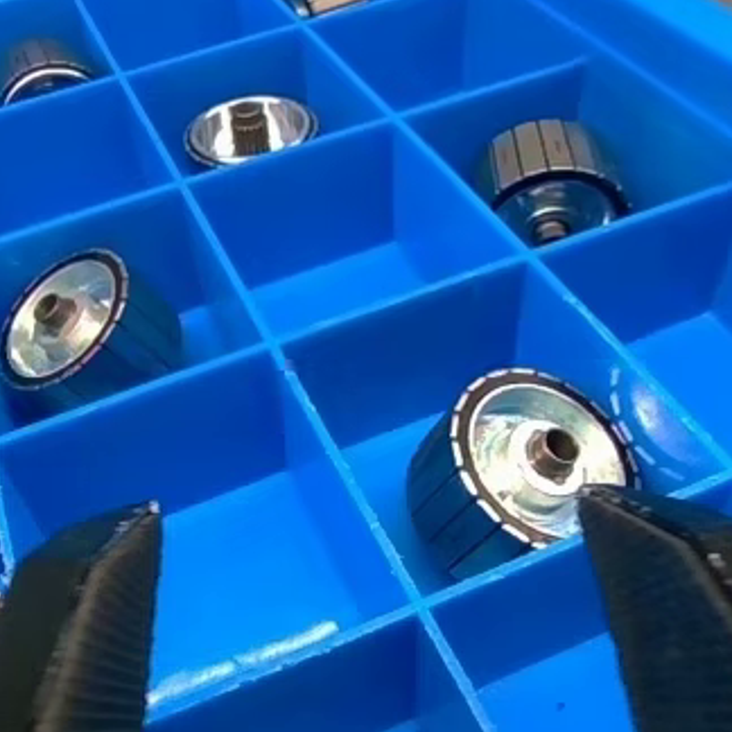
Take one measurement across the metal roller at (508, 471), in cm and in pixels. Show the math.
True size ≈ 4.3 cm
Edge pixels: (425, 542), (590, 402)
Size in pixels = sqrt((590 - 425)^2 + (542 - 402)^2) = 216 px
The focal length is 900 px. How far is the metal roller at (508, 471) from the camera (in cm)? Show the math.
Distance from the camera = focal length * true size / size in pixels = 900 * 4.3 / 216 = 17.9 cm
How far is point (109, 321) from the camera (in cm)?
19.2
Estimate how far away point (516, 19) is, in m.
0.240
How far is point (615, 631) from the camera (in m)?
0.096
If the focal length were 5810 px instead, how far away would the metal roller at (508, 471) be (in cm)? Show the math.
Distance from the camera = focal length * true size / size in pixels = 5810 * 4.3 / 216 = 115.7 cm
